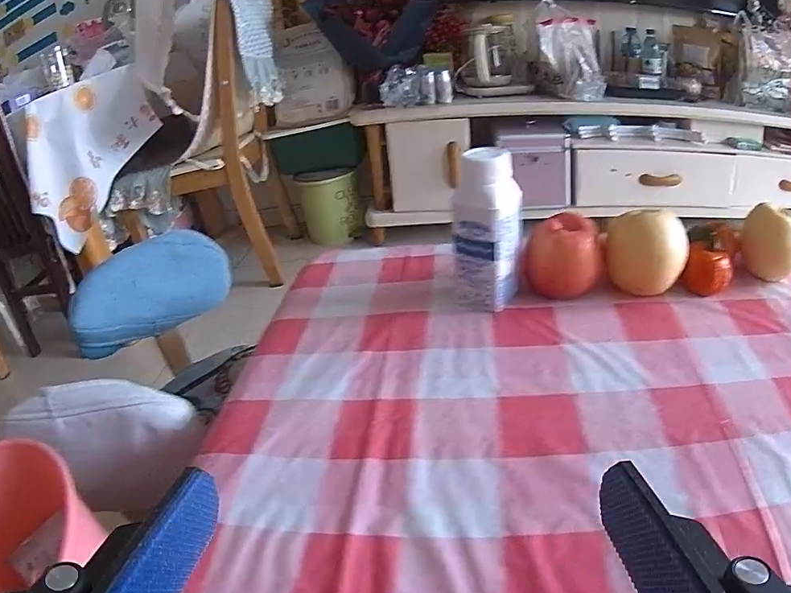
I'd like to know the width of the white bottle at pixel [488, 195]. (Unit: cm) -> 5.5 centimeters
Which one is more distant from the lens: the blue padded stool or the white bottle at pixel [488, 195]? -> the blue padded stool
